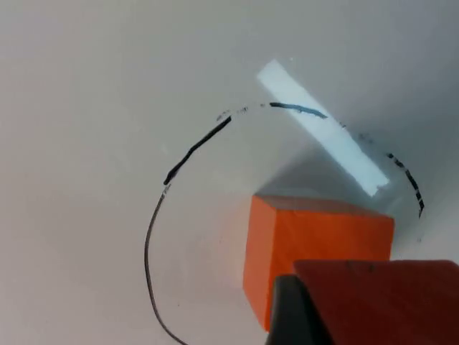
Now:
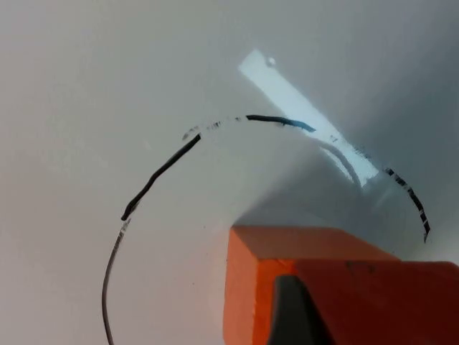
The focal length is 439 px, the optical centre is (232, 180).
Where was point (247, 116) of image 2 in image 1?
[271, 103]
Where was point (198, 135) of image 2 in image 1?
[229, 117]
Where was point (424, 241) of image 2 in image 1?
[419, 217]
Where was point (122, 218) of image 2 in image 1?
[164, 183]
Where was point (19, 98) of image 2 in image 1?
[88, 82]
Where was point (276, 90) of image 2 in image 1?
[295, 83]
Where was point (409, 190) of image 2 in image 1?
[406, 171]
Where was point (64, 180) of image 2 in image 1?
[120, 149]
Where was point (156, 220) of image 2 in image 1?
[192, 186]
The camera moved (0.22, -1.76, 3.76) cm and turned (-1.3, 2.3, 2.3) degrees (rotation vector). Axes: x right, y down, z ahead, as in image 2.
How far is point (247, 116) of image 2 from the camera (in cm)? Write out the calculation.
Same point in image 1: (271, 103)
Lens distortion: small
Corrected for the turn = (271, 103) rotated by (1.3, -2.3, -2.3) degrees = (250, 92)
Shift in y = 92 − 116 = -24 px
Pixels from centre = 92 − 180 = -88 px
Depth = (focal length × move down − pixels from centre × move ahead) ÷ shift = (439 × (-1.76) − (-88) × 3.76) ÷ (-24) = (-772.64 − (-330.88)) ÷ (-24) = -441.76 ÷ (-24) = 18.4 cm
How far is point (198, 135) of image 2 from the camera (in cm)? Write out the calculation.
Same point in image 1: (229, 117)
Lens distortion: small
Corrected for the turn = (229, 117) rotated by (1.3, -2.3, -2.3) degrees = (209, 107)
Shift in y = 107 − 135 = -28 px
Pixels from centre = 107 − 180 = -73 px
Depth = (focal length × move down − pixels from centre × move ahead) ÷ shift = (439 × (-1.76) − (-73) × 3.76) ÷ (-28) = (-772.64 − (-274.48)) ÷ (-28) = -498.16 ÷ (-28) = 17.8 cm
